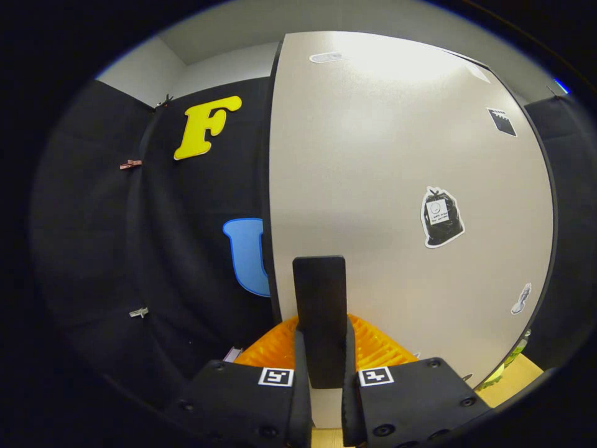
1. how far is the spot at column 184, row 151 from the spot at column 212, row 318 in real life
about 0.794 metres
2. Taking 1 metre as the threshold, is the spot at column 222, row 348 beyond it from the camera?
no
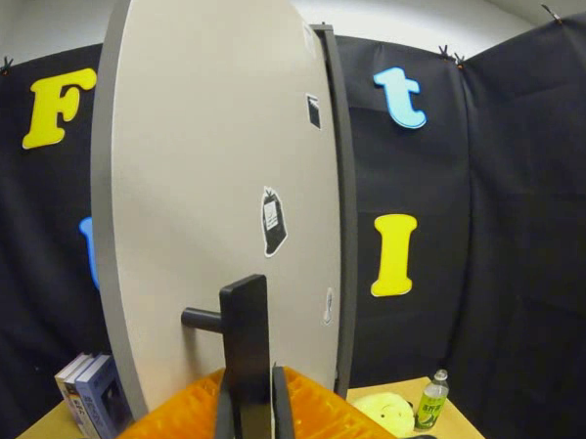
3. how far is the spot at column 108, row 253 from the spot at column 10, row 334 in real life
about 1.132 metres
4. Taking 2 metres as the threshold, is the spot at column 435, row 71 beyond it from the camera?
no
